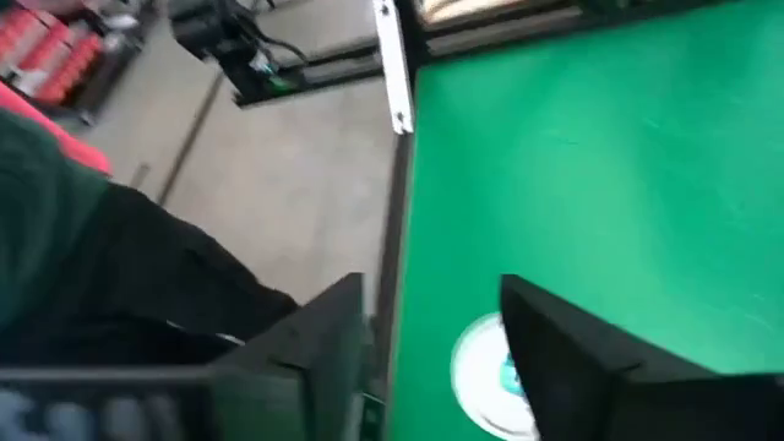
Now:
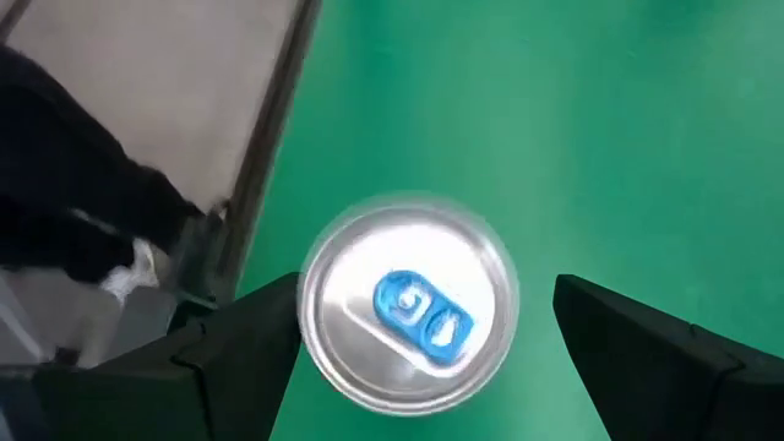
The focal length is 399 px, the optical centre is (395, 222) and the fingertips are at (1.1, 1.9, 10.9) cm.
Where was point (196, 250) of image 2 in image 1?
[363, 360]
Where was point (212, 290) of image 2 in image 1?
[375, 389]
